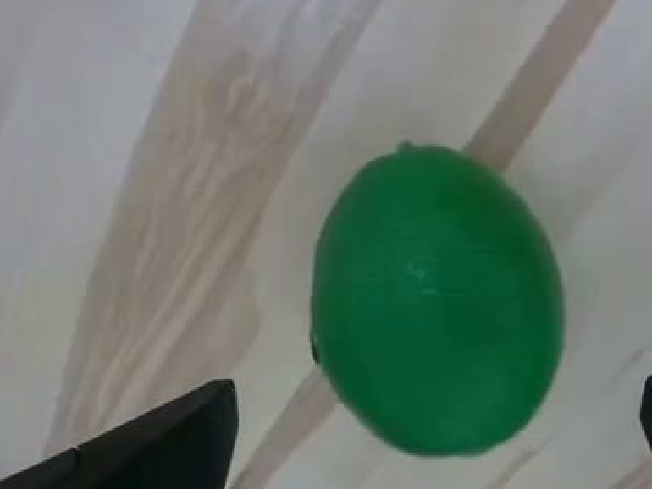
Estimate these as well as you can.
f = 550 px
For the fingertips to be even with the lime, the arm must advance 2.5 cm.
